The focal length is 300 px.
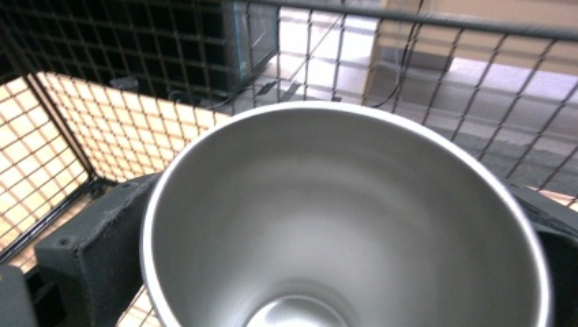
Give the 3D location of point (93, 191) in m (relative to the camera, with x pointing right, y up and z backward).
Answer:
(-0.169, -0.025, -0.256)

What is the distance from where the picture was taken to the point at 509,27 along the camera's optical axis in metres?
0.090

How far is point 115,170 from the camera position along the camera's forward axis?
0.276m

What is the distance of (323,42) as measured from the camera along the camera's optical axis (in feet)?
7.041

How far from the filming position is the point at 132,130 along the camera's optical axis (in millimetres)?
331

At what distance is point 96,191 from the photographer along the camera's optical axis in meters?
0.256

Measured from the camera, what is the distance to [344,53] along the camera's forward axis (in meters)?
1.977

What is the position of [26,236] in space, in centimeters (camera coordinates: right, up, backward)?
(-19.7, -5.5, -22.2)

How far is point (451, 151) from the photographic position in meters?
0.072

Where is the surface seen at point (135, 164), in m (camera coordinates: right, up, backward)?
(-0.148, -0.001, -0.285)

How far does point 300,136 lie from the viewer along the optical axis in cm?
8.9

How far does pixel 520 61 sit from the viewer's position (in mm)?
1187
